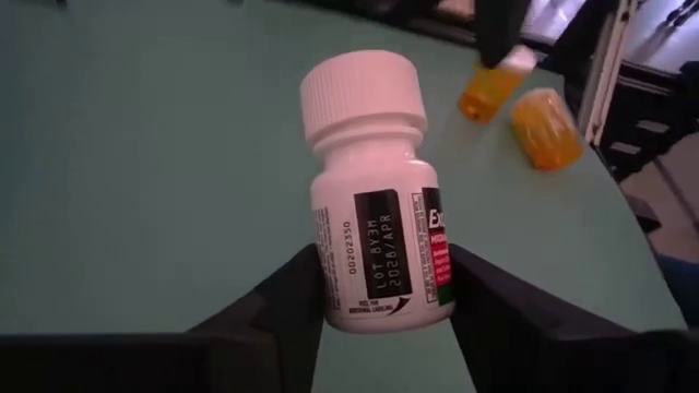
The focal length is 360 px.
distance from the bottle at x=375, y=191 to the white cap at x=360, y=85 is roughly twenty-seven millimetres
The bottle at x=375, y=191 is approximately thirty-three millimetres in width.
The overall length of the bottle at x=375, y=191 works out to seventy-one millimetres.
